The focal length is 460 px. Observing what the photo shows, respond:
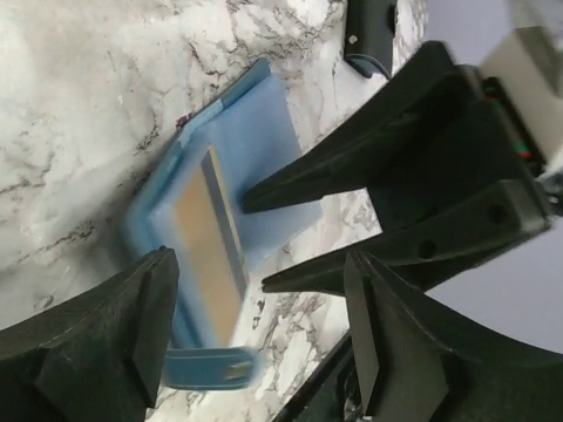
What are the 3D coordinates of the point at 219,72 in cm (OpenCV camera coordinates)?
(-3.2, -7.1, 23.4)

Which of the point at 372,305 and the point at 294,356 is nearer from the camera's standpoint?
the point at 372,305

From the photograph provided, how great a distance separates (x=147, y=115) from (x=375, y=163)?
0.12 metres

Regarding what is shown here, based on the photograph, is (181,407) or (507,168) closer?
(507,168)

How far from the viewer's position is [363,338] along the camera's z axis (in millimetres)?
129

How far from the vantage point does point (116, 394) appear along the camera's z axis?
0.327 ft

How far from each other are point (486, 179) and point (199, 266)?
0.425 ft

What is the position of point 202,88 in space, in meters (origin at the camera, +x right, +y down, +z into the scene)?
(-0.038, -0.060, 0.223)

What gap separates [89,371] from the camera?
0.09 metres

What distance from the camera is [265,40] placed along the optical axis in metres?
0.27

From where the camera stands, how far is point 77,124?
16.2cm

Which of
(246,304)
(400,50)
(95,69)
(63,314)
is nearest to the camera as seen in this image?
(63,314)

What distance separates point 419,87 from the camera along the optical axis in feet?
0.68

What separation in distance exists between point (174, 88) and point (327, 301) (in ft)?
0.86

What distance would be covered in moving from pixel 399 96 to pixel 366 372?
0.13m

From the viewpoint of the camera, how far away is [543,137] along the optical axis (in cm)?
18.4

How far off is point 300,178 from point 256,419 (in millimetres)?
175

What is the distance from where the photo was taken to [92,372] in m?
0.09

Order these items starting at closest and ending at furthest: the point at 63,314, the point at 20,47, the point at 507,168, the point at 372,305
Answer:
the point at 63,314 < the point at 372,305 < the point at 20,47 < the point at 507,168

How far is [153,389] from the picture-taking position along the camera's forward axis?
127mm

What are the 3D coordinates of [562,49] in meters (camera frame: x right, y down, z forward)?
(0.090, -0.052, 0.146)

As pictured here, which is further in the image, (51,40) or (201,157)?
(201,157)

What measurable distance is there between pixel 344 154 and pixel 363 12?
21.2cm
